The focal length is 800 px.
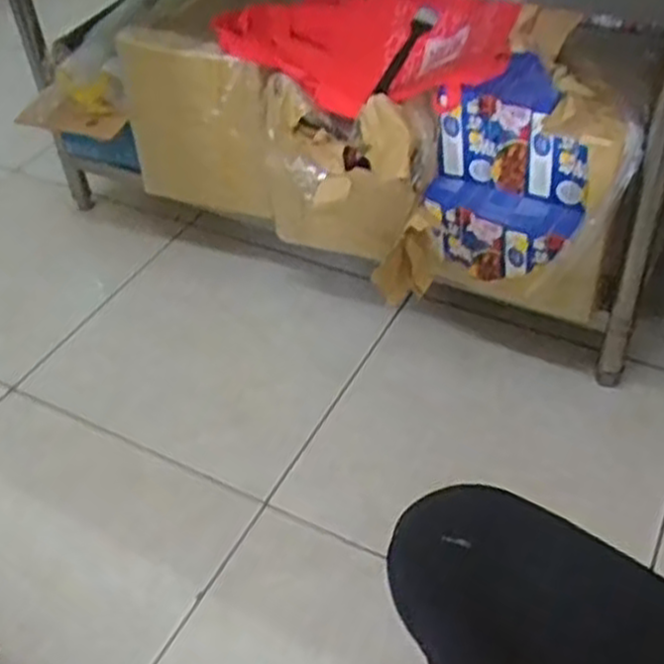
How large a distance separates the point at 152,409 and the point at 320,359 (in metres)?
0.350

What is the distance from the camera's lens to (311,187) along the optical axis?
1.466 m

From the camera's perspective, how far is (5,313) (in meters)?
1.794

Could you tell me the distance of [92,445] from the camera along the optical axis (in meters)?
1.484

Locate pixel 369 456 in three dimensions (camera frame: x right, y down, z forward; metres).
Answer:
(0.068, 0.227, 1.464)

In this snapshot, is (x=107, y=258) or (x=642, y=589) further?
(x=107, y=258)

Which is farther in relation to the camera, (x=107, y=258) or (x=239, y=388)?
(x=107, y=258)

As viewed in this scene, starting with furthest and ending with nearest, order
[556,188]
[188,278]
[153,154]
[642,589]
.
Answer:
1. [188,278]
2. [153,154]
3. [556,188]
4. [642,589]

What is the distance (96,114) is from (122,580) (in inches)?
39.20

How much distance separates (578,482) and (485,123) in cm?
63.3

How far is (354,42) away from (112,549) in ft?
3.302

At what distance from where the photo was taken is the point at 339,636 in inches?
47.92

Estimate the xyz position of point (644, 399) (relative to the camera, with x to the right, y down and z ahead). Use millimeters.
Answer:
(571, 124, 1460)

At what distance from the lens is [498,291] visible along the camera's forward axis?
143.6 centimetres

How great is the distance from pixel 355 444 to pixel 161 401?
40.9cm

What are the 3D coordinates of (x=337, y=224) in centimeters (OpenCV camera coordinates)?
(1.0, -20.3, 149.7)

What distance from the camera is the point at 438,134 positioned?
1.397m

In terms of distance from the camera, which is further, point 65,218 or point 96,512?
point 65,218

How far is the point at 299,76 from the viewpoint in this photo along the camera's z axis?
1468mm

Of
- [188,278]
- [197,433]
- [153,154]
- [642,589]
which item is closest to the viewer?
[642,589]

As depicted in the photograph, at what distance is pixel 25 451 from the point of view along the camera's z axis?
1504 millimetres

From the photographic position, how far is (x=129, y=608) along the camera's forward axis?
125.4 cm

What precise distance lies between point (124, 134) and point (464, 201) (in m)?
0.858
